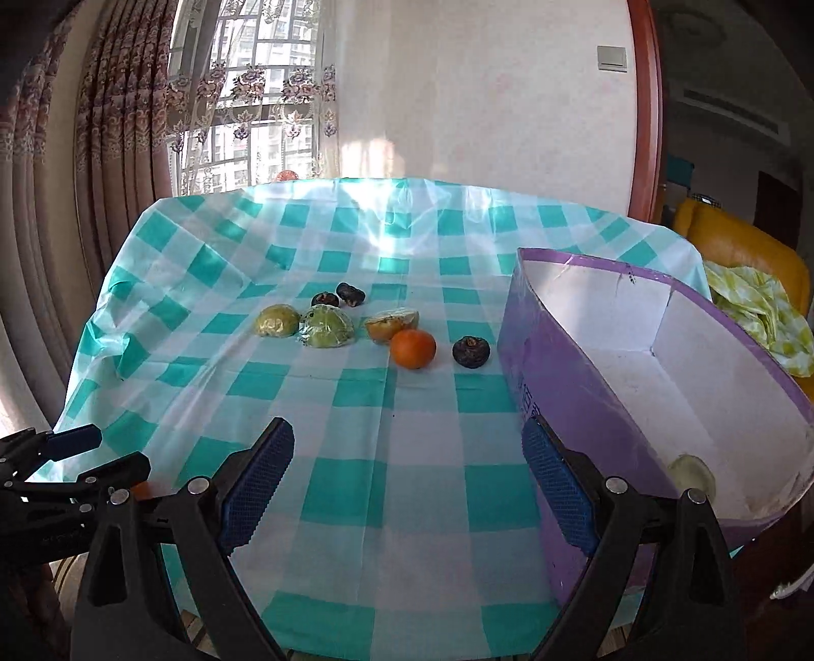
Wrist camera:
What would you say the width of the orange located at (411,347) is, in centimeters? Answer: The orange located at (411,347): about 4.5 centimeters.
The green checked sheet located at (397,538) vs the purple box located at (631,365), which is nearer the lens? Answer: The green checked sheet, it seems.
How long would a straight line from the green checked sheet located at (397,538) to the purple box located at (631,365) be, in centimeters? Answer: Approximately 34.2 centimeters.
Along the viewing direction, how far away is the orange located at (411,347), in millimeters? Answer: The depth is 301 millimeters.
